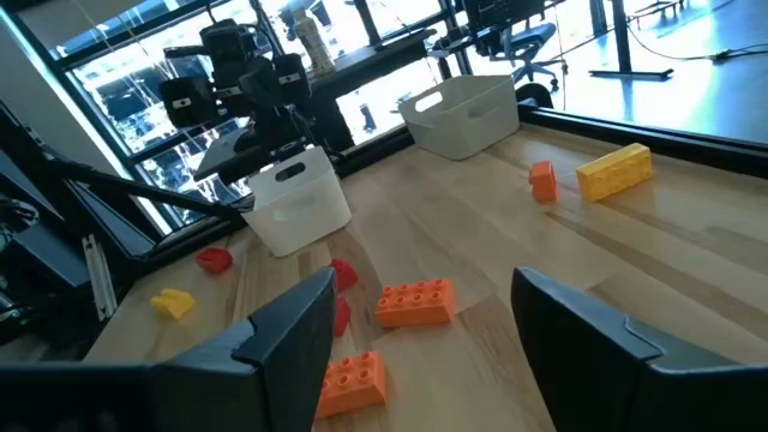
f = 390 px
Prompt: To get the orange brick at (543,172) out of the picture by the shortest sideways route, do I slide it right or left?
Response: Right

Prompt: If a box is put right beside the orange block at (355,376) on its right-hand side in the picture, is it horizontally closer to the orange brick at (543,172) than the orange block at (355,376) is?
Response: Yes

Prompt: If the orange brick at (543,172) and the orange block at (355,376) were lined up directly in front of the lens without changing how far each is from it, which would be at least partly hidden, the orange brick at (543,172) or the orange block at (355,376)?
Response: The orange brick

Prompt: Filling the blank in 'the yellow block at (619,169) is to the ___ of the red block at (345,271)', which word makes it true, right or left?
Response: Right

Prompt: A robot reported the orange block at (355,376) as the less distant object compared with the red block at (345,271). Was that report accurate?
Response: Yes

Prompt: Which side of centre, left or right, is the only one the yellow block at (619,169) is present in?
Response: Right

